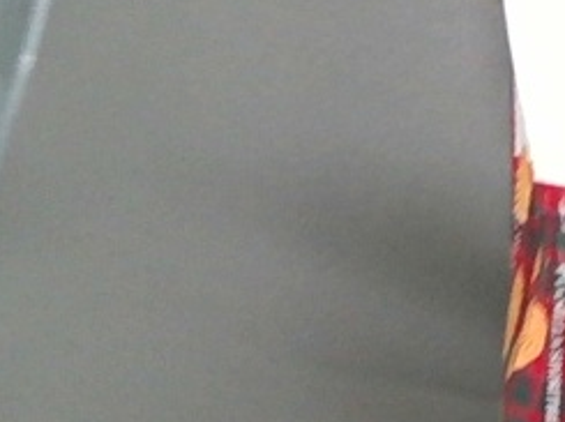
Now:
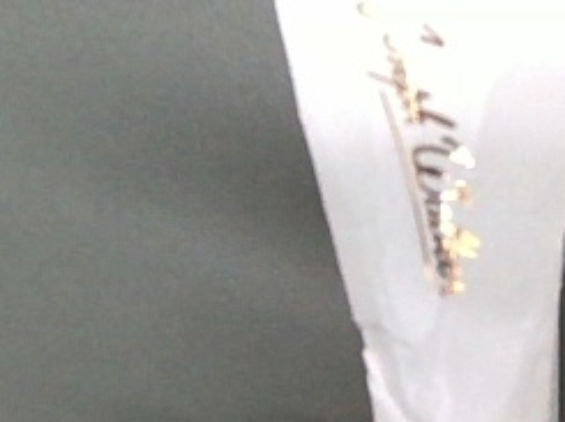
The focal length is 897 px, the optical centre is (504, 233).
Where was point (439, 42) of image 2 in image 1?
[558, 38]
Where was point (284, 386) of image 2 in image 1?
[451, 232]
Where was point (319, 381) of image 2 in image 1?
[470, 230]
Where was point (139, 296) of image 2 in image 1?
[378, 183]
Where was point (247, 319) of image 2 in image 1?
[434, 196]
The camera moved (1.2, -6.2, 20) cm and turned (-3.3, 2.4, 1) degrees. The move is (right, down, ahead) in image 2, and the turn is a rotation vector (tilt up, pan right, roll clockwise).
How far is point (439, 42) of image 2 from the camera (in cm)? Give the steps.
Match in image 1: (558, 38)
Lens distortion: small
With the camera's turn undone = (558, 38) rotated by (3.3, -2.4, -1) degrees = (517, -17)
Parallax in x = 517 − 439 = 78 px
Pixels from centre = 517 − 504 = 13 px
Depth = (focal length × move right − pixels from centre × move ahead) / parallax = (897 × 1.2 − 13 × 20) / 78 = (1076.4 − 260) / 78 = 816.4 / 78 = 10.5 cm
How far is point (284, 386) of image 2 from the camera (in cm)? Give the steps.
Match in image 1: (451, 232)
Lens distortion: small
With the camera's turn undone = (451, 232) rotated by (3.3, -2.4, -1) degrees = (413, 181)
Parallax in y = 181 − 386 = -205 px
Pixels from centre = 181 − 233 = -52 px
Depth = (focal length × move down − pixels from centre × move ahead) / parallax = (897 × (-6.2) − (-52) × 20) / (-205) = (-5561.4 − (-1040)) / (-205) = -4521.4 / (-205) = 22.1 cm
